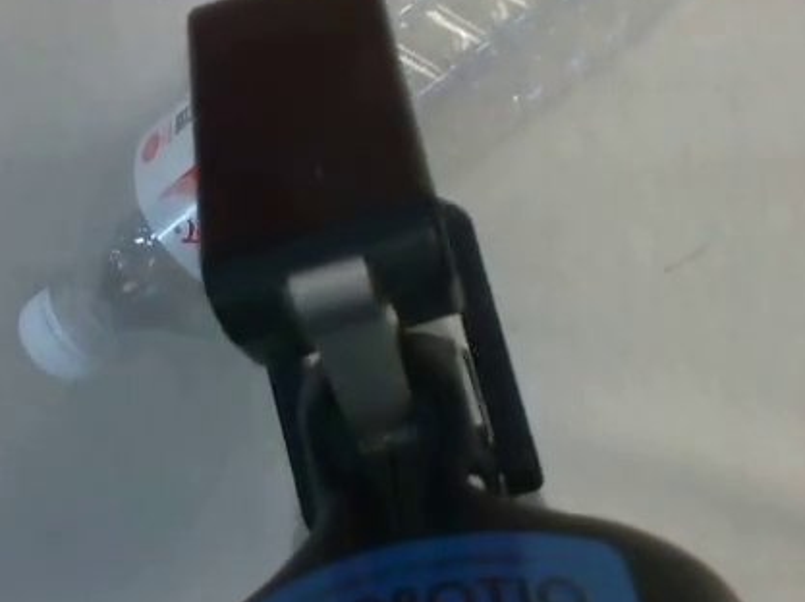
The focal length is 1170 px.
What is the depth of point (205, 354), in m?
0.431
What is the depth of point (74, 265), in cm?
40.6
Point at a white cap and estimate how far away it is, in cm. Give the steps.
Location: (58, 354)
Opposite edges: (25, 305), (81, 379)
Apparent size = sqrt((81 - 25)^2 + (379 - 305)^2) = 93 px
Actual size: about 3.0 cm
Depth = focal length * actual size / apparent size = 1170 * 3.0 / 93 = 37.7 cm
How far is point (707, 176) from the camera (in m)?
0.387
